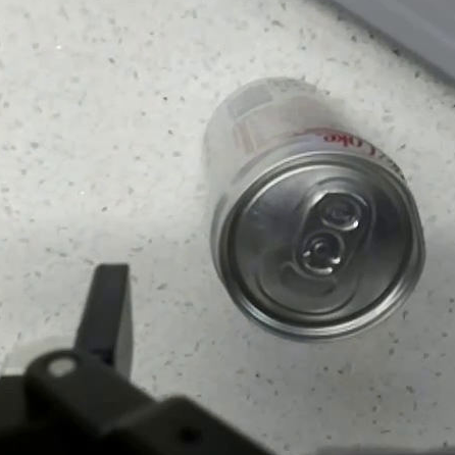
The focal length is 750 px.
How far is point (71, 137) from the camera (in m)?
0.288
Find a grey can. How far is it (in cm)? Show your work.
Location: (318, 241)
Edges: (211, 214), (414, 203)
Span in the image = √((414 − 211)² + (214 − 203)²) = 203 px
True span ≈ 5.4 cm
Depth = focal length × true span ÷ span in the image = 750 × 5.4 ÷ 203 = 20.0 cm
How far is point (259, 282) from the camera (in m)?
0.195
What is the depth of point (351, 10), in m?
0.266
